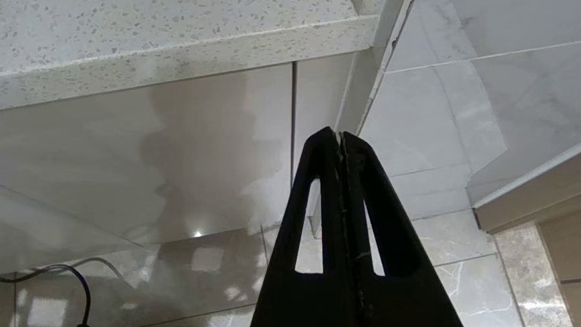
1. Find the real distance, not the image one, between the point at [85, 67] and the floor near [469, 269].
105.0 centimetres.
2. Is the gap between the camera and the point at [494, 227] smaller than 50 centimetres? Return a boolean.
False
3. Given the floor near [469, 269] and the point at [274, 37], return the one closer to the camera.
The point at [274, 37].
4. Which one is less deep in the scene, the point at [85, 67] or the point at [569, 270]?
The point at [85, 67].
